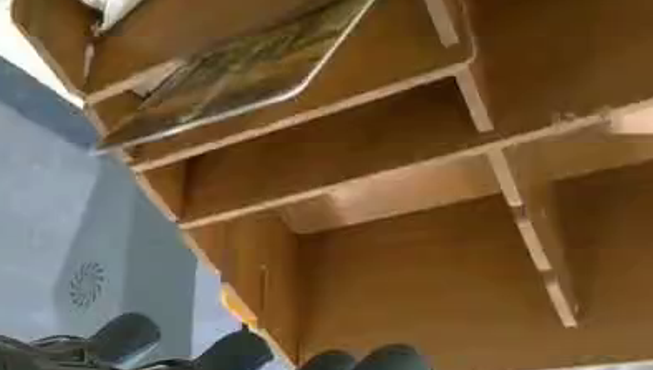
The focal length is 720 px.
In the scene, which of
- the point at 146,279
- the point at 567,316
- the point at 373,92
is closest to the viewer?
the point at 373,92

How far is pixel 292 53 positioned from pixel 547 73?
72 mm

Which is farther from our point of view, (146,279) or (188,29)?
(146,279)

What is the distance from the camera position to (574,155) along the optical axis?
0.242m

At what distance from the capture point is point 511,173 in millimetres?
193

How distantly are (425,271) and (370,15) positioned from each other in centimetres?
10.5

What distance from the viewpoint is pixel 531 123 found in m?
0.181

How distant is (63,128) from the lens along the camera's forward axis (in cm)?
175.9

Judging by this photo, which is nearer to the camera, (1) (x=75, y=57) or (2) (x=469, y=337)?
(1) (x=75, y=57)

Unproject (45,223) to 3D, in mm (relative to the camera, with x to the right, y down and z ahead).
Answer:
(-935, 126, 2283)

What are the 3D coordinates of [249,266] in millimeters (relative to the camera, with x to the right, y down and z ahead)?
(-28, 29, 254)

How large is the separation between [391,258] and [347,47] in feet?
0.341

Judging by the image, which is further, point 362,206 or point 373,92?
point 362,206

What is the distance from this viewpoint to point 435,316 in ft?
0.818

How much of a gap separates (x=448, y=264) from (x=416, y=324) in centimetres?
2.3

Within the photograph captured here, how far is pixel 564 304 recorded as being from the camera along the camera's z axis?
21.9cm

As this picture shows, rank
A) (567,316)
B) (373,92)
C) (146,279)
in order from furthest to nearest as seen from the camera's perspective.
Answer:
(146,279) > (567,316) > (373,92)

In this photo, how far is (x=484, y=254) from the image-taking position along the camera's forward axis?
9.92 inches

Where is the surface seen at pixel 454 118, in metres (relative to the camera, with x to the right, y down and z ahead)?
(0.032, -0.017, 0.193)

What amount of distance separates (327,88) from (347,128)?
2.8 centimetres

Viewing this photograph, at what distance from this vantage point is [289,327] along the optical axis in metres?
0.268

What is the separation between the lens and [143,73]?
188 mm
